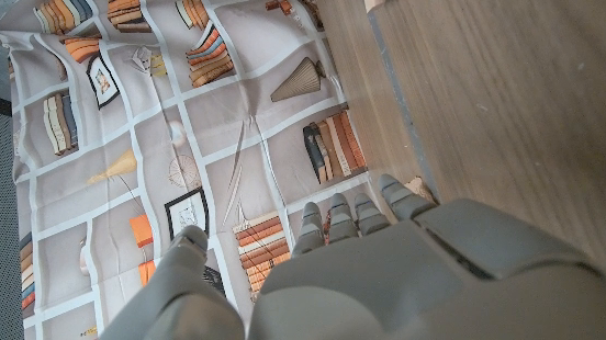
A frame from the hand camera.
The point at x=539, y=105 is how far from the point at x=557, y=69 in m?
Looks like 0.016 m.

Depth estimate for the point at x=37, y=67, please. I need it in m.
The depth is 0.688 m.

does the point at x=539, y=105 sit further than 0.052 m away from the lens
Yes

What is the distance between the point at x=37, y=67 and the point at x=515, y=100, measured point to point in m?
I get 1.049 m.

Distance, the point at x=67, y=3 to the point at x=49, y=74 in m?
Around 0.201 m, point to point.

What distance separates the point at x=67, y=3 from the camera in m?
Approximately 0.714 m.

